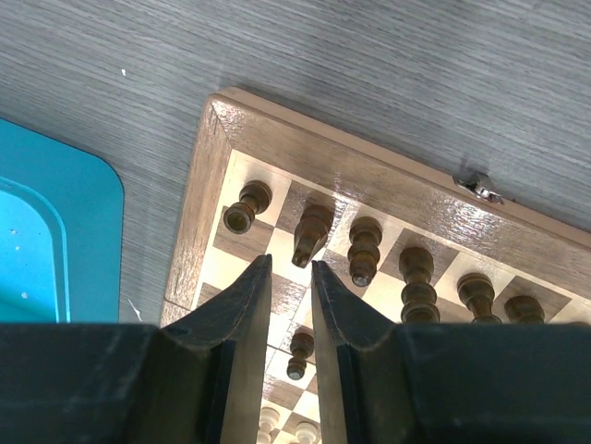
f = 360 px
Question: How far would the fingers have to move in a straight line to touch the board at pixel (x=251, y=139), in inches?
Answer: 2.7 in

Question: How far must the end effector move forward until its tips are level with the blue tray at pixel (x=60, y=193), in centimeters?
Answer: 5.7 cm

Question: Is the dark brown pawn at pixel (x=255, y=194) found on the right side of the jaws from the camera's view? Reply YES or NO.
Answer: NO

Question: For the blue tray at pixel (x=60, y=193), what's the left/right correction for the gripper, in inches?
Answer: left: 5.1 in

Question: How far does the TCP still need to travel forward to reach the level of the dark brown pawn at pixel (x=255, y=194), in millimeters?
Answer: 43 mm

